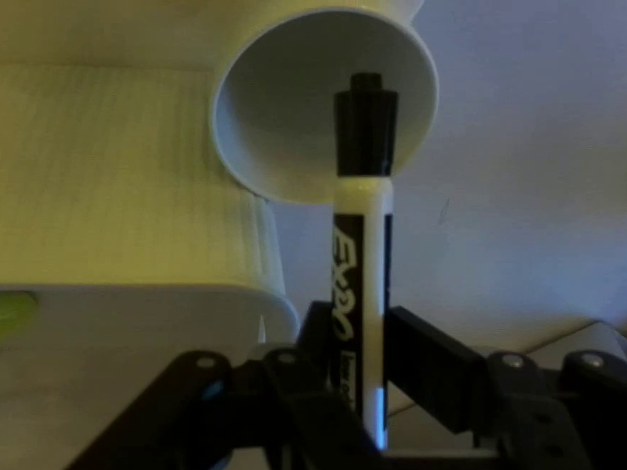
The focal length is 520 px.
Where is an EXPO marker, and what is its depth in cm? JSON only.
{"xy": [364, 257], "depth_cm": 14.5}
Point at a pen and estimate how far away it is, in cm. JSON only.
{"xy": [364, 197], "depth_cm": 14.3}
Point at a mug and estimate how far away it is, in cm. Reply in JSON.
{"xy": [260, 121], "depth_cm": 23.8}
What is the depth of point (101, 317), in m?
0.449
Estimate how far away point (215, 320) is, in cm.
45.5
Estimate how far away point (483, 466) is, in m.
0.090
